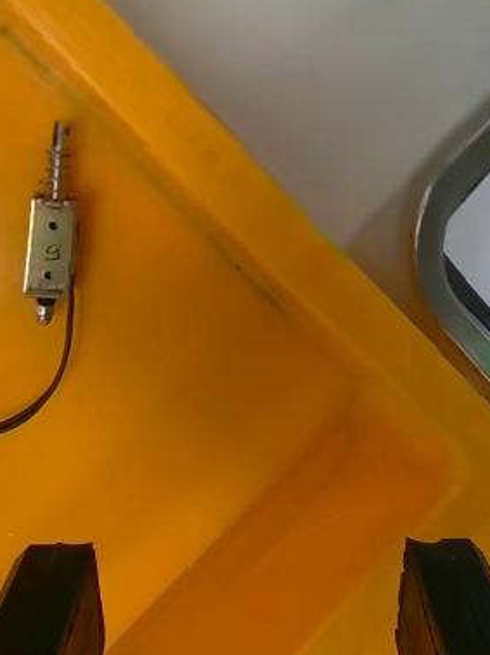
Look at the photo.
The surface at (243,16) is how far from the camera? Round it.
21 centimeters
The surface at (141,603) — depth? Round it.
26 centimeters
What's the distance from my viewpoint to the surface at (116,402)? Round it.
24 centimeters
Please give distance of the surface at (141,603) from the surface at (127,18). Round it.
20 centimeters
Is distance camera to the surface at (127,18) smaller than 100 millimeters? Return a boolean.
False
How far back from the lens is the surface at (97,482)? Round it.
24 centimeters
